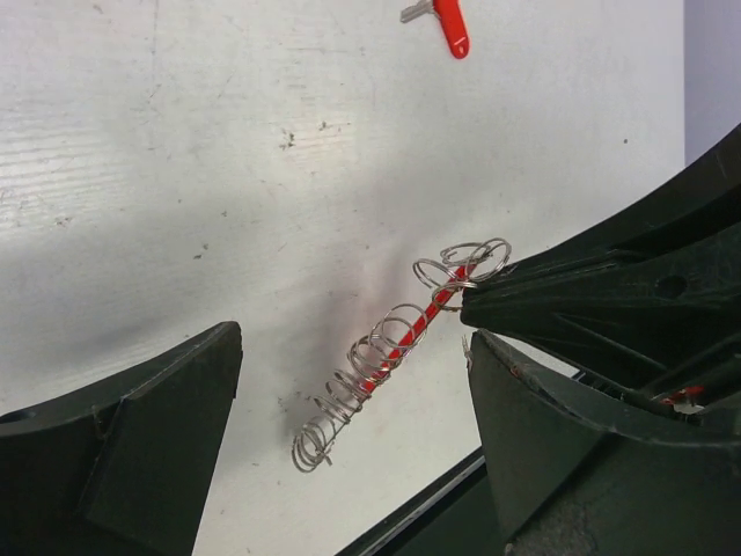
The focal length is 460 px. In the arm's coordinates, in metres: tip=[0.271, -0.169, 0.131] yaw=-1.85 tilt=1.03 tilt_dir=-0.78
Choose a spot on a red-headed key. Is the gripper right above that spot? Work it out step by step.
Red-headed key: at (450, 26)
Spot straight below the gripper: (222, 308)
Offset right in the picture ≈ 0.160 m
Offset up in the picture ≈ 0.195 m
Picture right, in the arm's axes = (cos(yaw), sin(yaw)) = (cos(-1.85), sin(-1.85)) = (-0.276, -0.961)
Picture up, in the arm's axes = (-sin(yaw), cos(yaw)) = (0.961, -0.276)
Move = offset right · picture right + offset up · picture up = 0.160 · (-0.276, -0.961) + 0.195 · (0.961, -0.276) = (0.143, -0.208) m
Goal = tip + move = (0.271, -0.169) + (0.143, -0.208) = (0.414, -0.377) m
Distance to move = √(0.143² + (-0.208)²) = 0.252 m
Lined up (within 0.02 m)? 0.252 ≥ 0.02, so no
